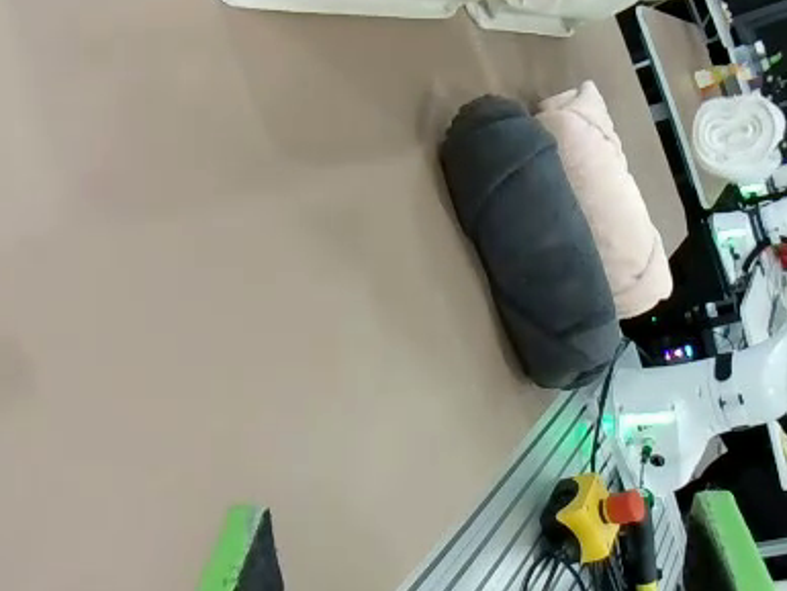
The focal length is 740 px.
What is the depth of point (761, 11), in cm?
384.7
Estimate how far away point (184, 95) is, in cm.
31.8
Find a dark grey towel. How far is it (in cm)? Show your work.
Location: (516, 203)
Edge pixels: (484, 260), (586, 219)
Apparent size = sqrt((586 - 484)^2 + (260 - 219)^2) = 110 px
Actual size: about 7.7 cm
Depth = focal length * actual size / apparent size = 740 * 7.7 / 110 = 51.8 cm
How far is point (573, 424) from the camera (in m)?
0.937
